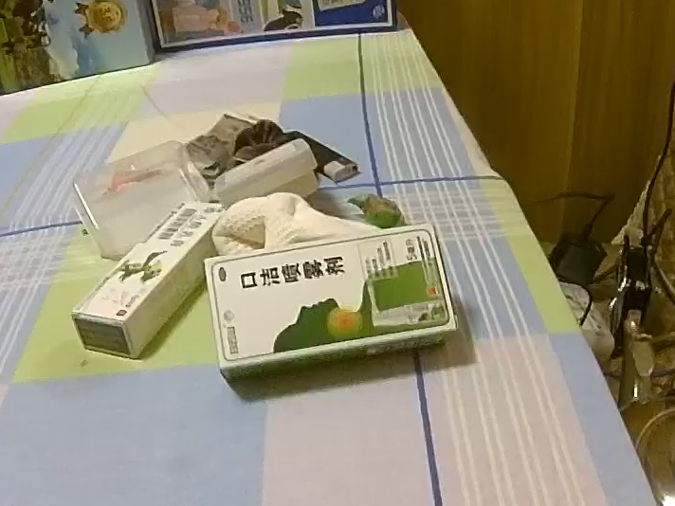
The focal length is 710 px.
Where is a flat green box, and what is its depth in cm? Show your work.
Pixel: (333, 301)
Edge pixels: (213, 318), (447, 277)
Apparent size = √((447 - 213)² + (318 - 277)²) = 238 px
Actual size ≈ 11.5 cm
Depth = focal length · actual size / apparent size = 710 · 11.5 / 238 = 34.3 cm
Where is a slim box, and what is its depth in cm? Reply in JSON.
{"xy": [151, 291], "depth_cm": 38.5}
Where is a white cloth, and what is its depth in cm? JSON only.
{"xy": [274, 219], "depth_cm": 39.2}
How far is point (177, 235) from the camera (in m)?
0.428
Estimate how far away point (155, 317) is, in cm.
39.4
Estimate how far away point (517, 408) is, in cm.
32.5
